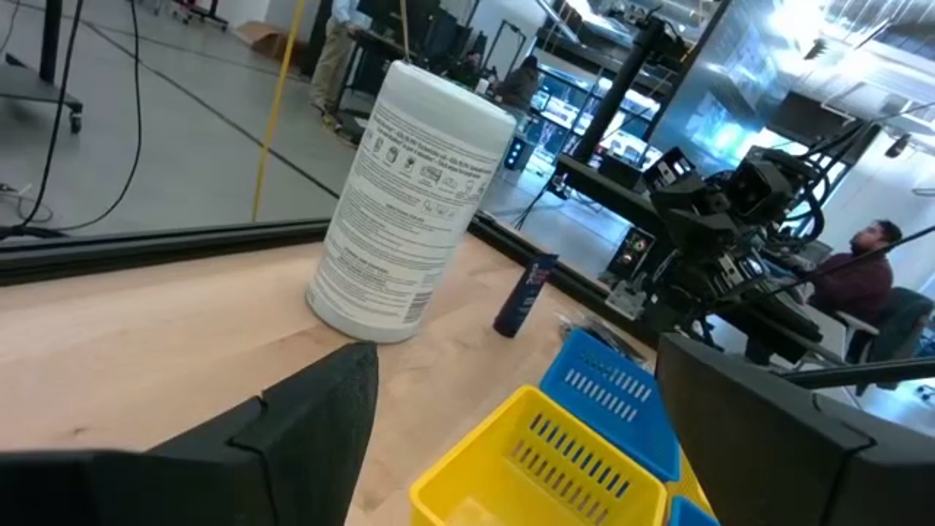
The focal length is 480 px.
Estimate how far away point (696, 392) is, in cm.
9.0
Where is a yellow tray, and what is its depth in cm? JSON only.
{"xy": [533, 472], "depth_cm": 33.4}
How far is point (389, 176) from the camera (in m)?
0.342
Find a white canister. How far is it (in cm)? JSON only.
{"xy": [436, 136], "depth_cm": 32.9}
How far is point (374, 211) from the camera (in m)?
0.353
